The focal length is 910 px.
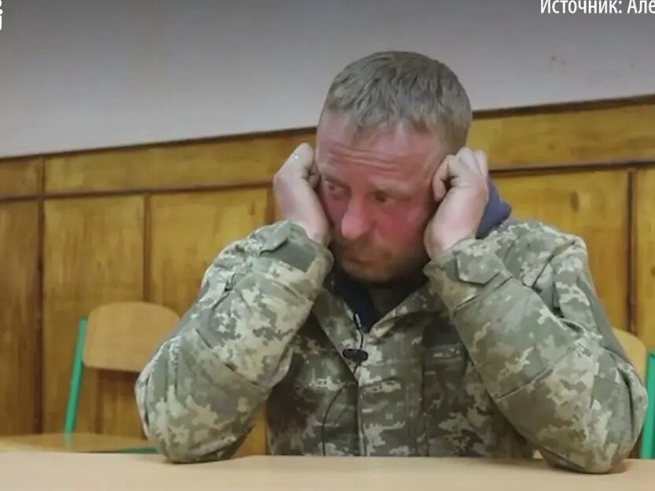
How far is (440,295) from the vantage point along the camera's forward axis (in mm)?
1100

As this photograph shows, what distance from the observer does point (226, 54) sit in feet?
9.37

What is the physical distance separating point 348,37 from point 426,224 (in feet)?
5.01

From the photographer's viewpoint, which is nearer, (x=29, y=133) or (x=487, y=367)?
(x=487, y=367)

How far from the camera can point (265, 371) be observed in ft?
3.71

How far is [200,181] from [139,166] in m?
0.27

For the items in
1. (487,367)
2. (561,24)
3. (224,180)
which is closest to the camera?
(487,367)

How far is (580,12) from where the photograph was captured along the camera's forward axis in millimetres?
2267

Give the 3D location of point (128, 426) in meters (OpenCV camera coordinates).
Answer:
(-0.66, 0.60, 3.01)

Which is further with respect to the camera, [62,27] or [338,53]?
[62,27]

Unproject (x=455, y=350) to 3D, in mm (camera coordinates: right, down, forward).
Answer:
(177, 145, 1245)

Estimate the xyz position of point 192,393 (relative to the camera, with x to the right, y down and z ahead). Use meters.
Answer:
(-0.17, 0.18, 1.13)

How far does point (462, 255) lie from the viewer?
42.6 inches

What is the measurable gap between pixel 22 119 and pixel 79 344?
0.93 metres

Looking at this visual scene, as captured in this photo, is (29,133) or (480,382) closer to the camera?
(480,382)

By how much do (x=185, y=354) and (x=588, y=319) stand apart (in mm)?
508

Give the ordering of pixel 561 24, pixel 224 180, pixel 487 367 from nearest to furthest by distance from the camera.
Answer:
pixel 487 367
pixel 561 24
pixel 224 180

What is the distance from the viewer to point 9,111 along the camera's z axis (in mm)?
3372

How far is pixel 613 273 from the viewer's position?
86.9 inches

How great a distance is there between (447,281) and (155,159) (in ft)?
6.80

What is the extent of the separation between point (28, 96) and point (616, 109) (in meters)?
2.12

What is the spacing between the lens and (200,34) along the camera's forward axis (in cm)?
291

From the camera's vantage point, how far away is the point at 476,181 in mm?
1186
